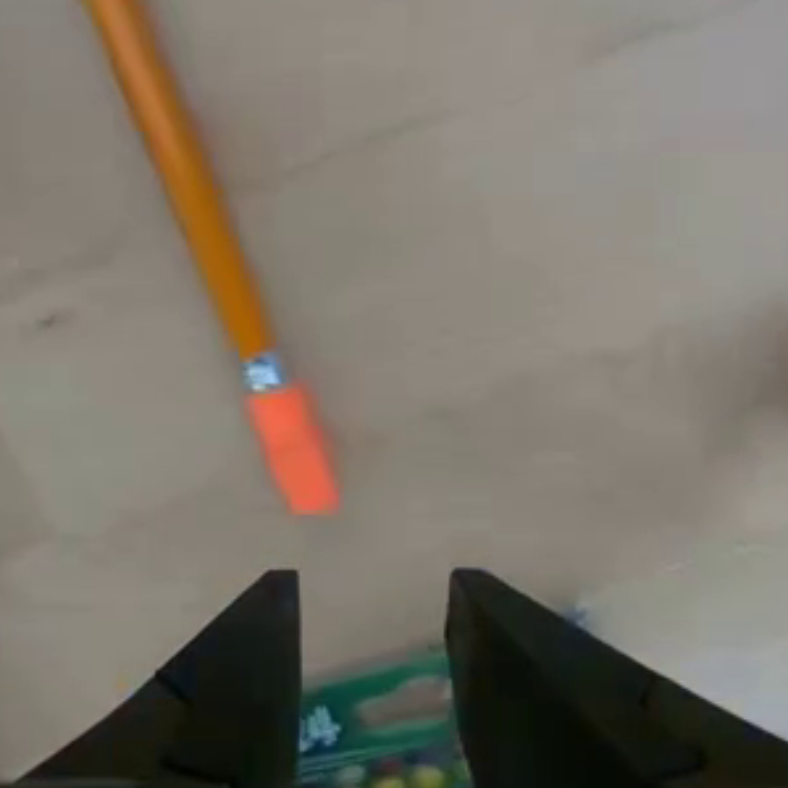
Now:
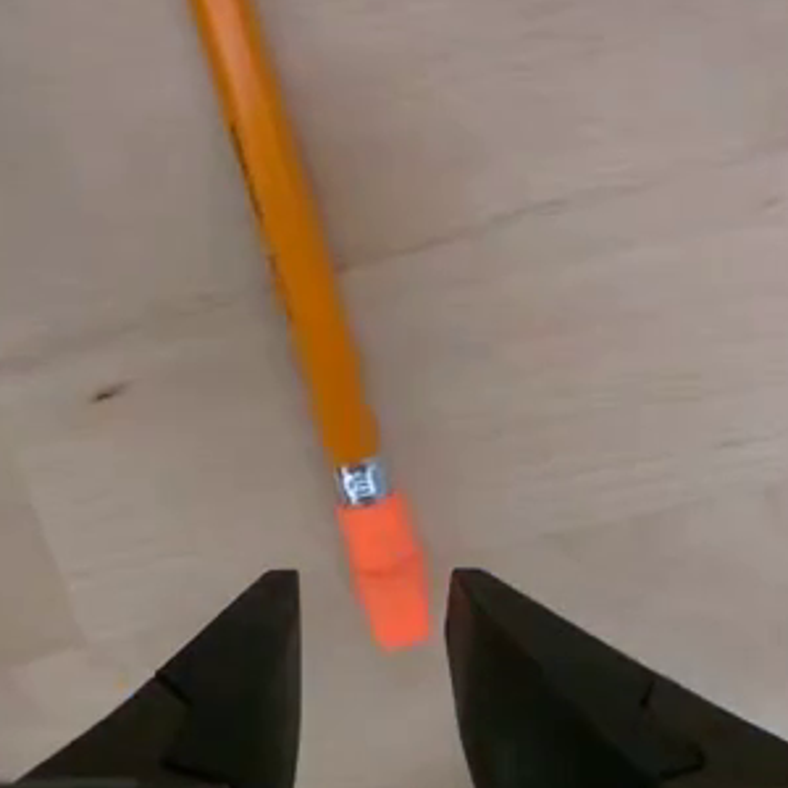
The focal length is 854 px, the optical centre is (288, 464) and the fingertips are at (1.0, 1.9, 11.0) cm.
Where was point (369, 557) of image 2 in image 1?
[277, 437]
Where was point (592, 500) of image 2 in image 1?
[459, 374]
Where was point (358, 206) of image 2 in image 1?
[235, 144]
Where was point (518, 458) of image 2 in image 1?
[393, 343]
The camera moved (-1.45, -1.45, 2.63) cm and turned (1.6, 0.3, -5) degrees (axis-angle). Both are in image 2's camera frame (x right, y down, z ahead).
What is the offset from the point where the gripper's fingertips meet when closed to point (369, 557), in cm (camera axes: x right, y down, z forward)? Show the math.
Match in image 1: (277, 437)
Lens distortion: small
Without the rotation = (277, 437) rotated by (-1.6, -0.3, 5) degrees = (274, 460)
Shift in y = 460 − 557 = -97 px
Pixels from centre = 460 − 464 = -4 px
Depth = (focal length × move down − pixels from centre × move ahead) / shift = (854 × (-1.45) − (-4) × 2.63) / (-97) = (-1238.3 − (-10.52)) / (-97) = -1227.78 / (-97) = 12.7 cm
Right of the camera = (x − centre x) × depth / focal length = (369 − 288) × 12.7 / 854 = 1.2 cm
Down from the camera = (y − centre y) × depth / focal length = (557 − 464) × 12.7 / 854 = 1.4 cm
Offset = (right, down, depth) − fingertips = (1.2, 1.4, 12.7) − (1.0, 1.9, 11.0) = (0.2, -0.5, 1.7) cm
Would closing now pinch that exact spot? no
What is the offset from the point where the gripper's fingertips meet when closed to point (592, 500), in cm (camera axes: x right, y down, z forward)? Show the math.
Match in image 1: (459, 374)
Lens distortion: small
Without the rotation = (459, 374) rotated by (-1.6, -0.3, 5) degrees = (460, 413)
Shift in x = 460 − 592 = -132 px
Pixels from centre = 460 − 288 = 172 px
Depth = (focal length × move right − pixels from centre × move ahead) / shift = (854 × (-1.45) − 172 × 2.63) / (-132) = (-1238.3 − 452.36) / (-132) = -1690.66 / (-132) = 12.8 cm
Right of the camera = (x − centre x) × depth / focal length = (592 − 288) × 12.8 / 854 = 4.6 cm
Down from the camera = (y − centre y) × depth / focal length = (500 − 464) × 12.8 / 854 = 0.5 cm
Offset = (right, down, depth) − fingertips = (4.6, 0.5, 12.8) − (1.0, 1.9, 11.0) = (3.6, -1.4, 1.8) cm
Would closing now pinch that exact spot? no
